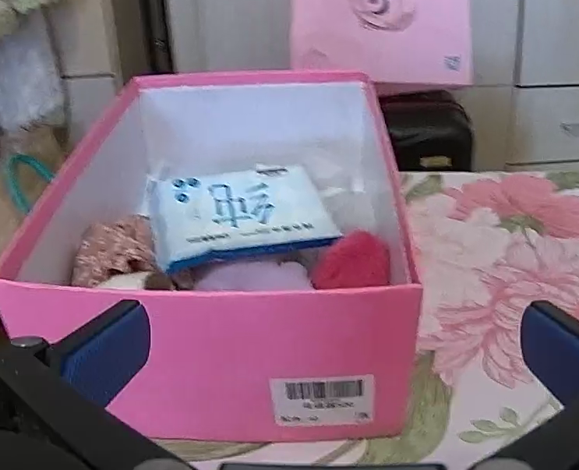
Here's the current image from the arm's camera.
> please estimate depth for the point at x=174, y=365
Roughly 27.2 centimetres from the viewpoint.
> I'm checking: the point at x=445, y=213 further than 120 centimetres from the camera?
no
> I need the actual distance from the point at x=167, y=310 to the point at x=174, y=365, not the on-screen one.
That's roughly 3.6 centimetres.
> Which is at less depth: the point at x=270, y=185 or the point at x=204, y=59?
The point at x=270, y=185 is the nearer one.
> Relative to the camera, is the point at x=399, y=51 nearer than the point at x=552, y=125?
yes
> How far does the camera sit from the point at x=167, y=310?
The depth is 25.1 centimetres.
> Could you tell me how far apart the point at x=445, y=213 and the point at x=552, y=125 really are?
Around 86.0 centimetres, point to point.
